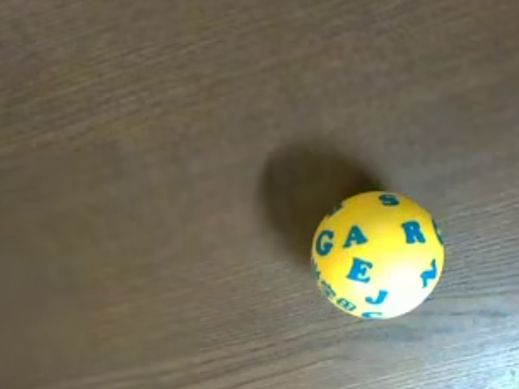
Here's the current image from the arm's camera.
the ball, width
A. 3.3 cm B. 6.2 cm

B. 6.2 cm

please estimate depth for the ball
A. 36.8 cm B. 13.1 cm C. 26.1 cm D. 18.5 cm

C. 26.1 cm

